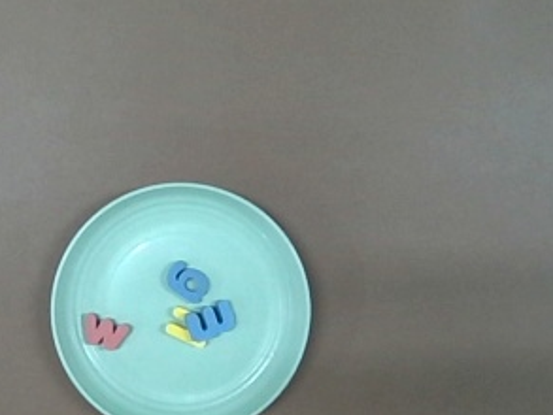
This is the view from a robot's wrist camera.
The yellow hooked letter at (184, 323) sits 57.2 centimeters from the camera.
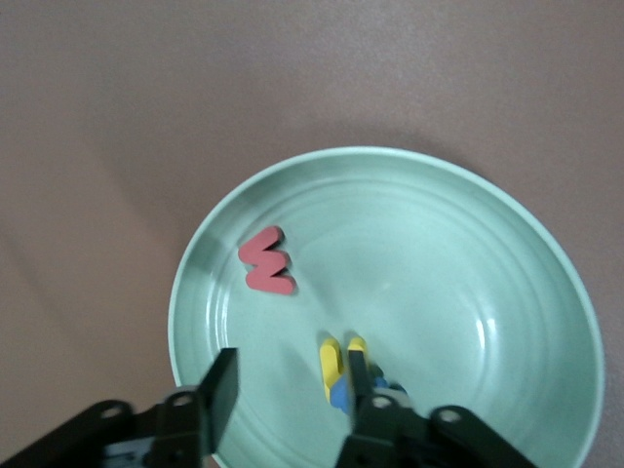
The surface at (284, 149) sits 19.5 centimeters from the camera.
